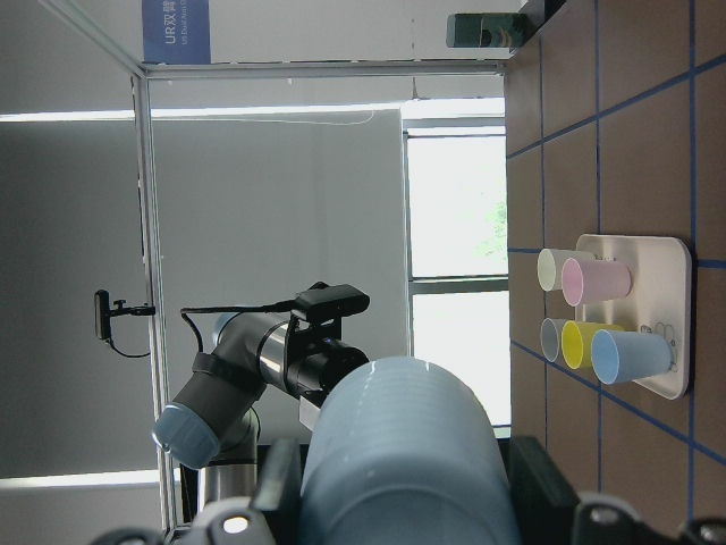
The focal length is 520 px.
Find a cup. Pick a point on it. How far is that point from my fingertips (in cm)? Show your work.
Where the fingertips would meet: at (405, 466), depth ~ 16.0 cm
Cup: at (626, 357), depth ~ 69.8 cm
Forward = object depth - fingertip depth = 69.8 - 16.0 = 53.8 cm
Right of the fingertips ~ 33.1 cm
Down from the fingertips ~ 5.7 cm
Straight-line distance = sqrt(forward**2 + right**2 + down**2) = sqrt(53.8**2 + 33.1**2 + 5.7**2) = 63.4 cm
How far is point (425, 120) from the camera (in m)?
2.505
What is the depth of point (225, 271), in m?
2.353
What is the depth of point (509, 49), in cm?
123.7
